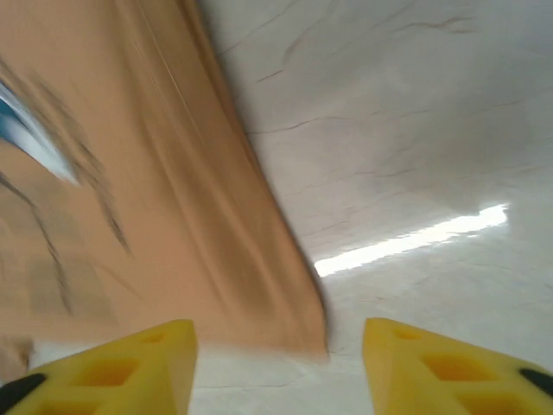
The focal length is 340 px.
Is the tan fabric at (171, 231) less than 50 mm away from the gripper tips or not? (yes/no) No
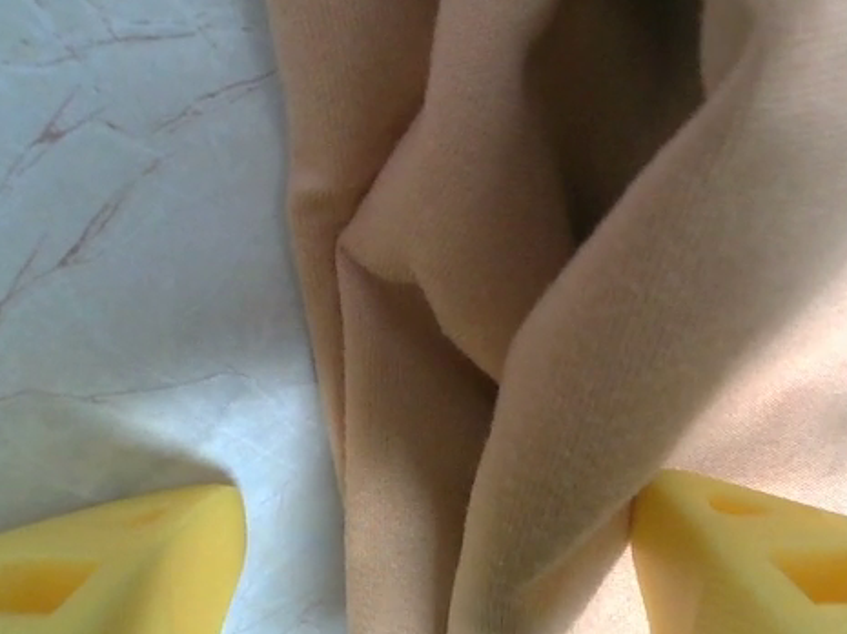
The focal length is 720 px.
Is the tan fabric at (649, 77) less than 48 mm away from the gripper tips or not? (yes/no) No
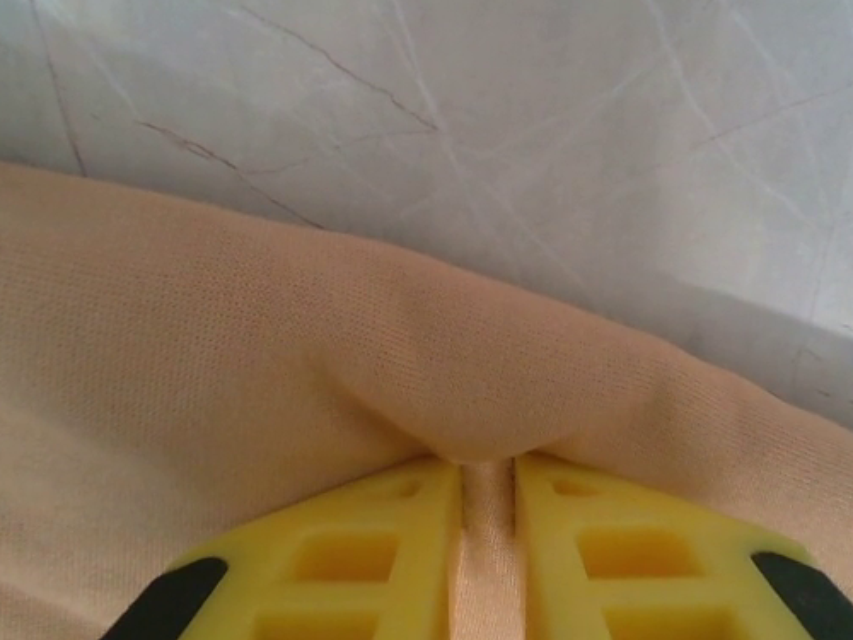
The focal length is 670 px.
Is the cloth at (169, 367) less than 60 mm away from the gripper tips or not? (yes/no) Yes
